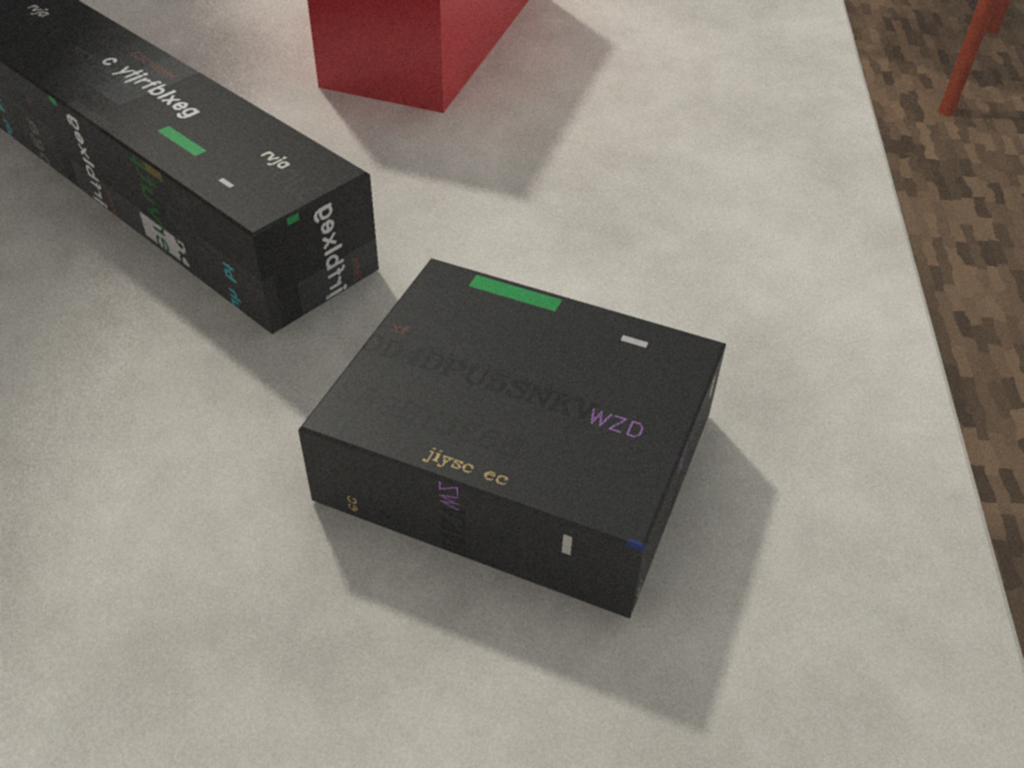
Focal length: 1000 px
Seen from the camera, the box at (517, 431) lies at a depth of 9.2 inches.
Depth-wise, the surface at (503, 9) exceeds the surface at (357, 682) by 8.0 inches.
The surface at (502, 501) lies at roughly 8.6 inches from the camera.
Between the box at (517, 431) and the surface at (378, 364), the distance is 1.6 inches.
